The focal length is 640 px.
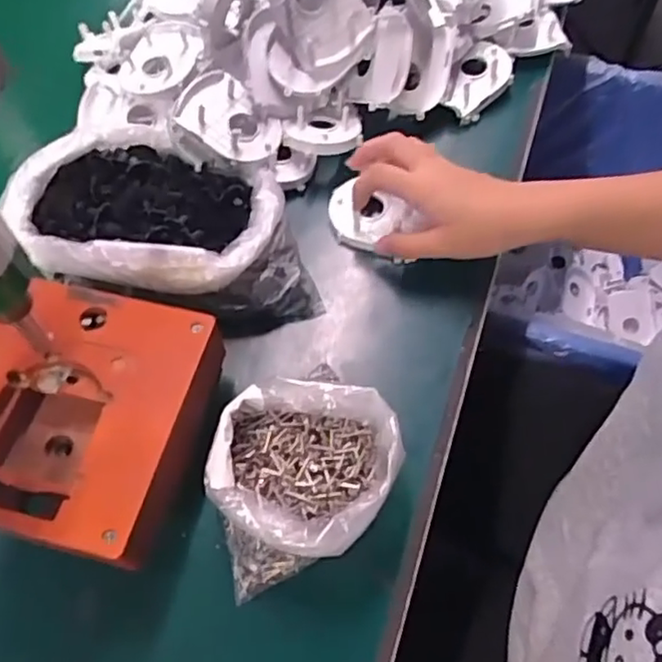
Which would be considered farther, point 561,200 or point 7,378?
point 561,200

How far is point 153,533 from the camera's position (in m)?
0.41

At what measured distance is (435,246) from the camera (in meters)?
0.45

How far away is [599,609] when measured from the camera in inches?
12.45

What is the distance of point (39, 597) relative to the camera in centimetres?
39.0

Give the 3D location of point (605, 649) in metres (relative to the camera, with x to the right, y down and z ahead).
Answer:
(0.125, 0.145, 0.291)

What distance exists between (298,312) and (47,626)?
0.26m

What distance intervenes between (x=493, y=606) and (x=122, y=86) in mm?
534

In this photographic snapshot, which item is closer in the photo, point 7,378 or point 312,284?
point 7,378

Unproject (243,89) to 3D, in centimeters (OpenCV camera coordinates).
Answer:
(-7.1, -19.6, 51.8)

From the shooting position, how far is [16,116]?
3.532 ft

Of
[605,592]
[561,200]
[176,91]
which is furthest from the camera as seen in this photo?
[176,91]

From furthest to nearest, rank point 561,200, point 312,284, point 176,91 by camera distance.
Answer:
point 176,91
point 312,284
point 561,200

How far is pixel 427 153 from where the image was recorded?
47.0 centimetres

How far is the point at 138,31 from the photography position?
1.832 ft

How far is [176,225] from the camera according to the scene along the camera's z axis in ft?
1.58

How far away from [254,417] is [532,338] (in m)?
0.34

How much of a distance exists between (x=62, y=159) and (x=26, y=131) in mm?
727

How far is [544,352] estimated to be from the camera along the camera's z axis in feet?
2.11

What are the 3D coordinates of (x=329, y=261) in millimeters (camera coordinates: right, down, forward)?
(-1, -55, 502)

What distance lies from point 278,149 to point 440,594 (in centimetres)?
39.3

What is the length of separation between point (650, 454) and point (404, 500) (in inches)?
5.94

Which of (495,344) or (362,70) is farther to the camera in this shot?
(495,344)
